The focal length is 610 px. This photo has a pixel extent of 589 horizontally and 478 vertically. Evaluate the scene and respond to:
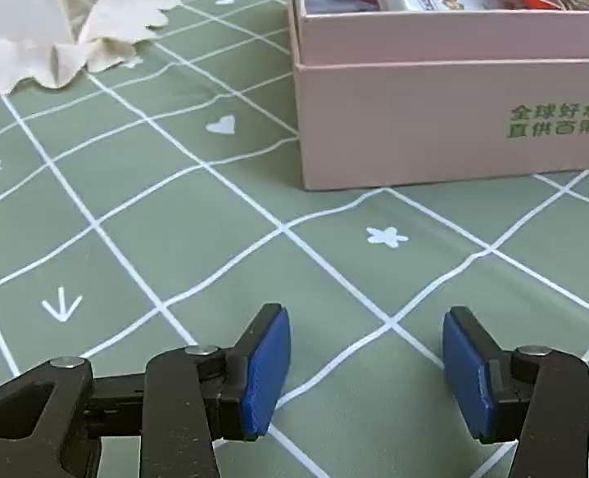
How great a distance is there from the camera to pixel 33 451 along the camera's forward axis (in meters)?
0.072

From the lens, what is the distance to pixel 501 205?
0.693 ft

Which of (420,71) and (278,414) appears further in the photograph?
(420,71)

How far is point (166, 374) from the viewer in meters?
0.097

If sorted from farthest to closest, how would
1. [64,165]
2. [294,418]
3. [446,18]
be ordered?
[64,165], [446,18], [294,418]

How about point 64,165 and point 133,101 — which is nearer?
point 64,165

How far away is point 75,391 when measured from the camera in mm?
90

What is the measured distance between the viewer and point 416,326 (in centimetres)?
17.3

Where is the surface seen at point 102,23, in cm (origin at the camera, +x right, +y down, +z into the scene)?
(-11.7, -12.5, 33.8)

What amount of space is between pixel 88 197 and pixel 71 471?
0.165m

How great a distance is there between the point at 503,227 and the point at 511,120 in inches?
1.57

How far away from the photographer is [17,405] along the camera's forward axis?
0.288 ft

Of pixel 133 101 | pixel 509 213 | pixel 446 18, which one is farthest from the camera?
pixel 133 101

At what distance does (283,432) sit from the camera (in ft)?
0.490

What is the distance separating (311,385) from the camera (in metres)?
0.160

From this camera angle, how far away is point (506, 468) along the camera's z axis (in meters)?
0.135

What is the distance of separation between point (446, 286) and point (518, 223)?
4.2 centimetres

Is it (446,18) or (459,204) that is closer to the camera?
(446,18)

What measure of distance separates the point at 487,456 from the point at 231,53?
0.254 metres

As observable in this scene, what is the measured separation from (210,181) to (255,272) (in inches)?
2.12

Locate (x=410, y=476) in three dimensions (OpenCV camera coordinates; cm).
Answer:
(2.6, 5.7, 13.6)

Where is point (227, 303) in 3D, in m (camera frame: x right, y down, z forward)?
(-0.020, 0.019, 0.183)

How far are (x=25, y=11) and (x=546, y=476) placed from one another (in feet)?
1.156
